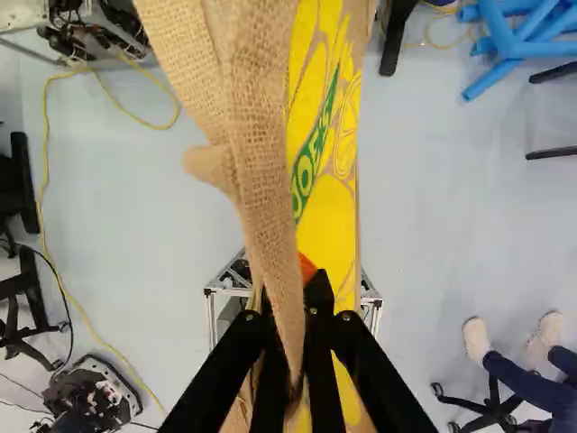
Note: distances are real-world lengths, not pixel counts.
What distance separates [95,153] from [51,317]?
118.3 centimetres

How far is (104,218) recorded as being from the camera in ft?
4.025

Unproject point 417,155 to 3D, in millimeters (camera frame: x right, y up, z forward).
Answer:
(609, 350, 1090)

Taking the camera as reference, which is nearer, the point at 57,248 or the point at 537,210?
the point at 537,210

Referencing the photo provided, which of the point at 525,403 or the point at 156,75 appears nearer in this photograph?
the point at 156,75

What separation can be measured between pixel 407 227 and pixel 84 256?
190.9cm

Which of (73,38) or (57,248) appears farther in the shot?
(57,248)

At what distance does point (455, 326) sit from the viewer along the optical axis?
4.261 ft

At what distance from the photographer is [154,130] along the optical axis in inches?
43.76

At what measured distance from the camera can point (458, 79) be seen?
1009 millimetres

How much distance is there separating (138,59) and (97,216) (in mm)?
866

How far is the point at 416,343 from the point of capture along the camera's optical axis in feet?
4.387

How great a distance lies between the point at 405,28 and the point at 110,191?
67.54 inches

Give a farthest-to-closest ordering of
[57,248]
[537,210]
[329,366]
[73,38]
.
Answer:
[57,248], [537,210], [73,38], [329,366]

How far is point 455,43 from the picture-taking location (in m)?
0.979

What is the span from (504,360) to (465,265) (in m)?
0.492

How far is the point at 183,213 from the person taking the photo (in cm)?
120.4

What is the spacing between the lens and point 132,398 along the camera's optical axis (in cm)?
141.5

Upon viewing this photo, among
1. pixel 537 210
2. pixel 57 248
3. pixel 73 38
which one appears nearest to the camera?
pixel 73 38

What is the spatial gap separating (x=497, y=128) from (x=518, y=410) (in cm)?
182.2

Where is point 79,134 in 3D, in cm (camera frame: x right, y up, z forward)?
(-117.1, 48.3, 112.8)

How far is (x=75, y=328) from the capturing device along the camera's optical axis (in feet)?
4.581

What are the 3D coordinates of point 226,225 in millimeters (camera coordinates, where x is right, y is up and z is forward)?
(-397, -6, 1212)
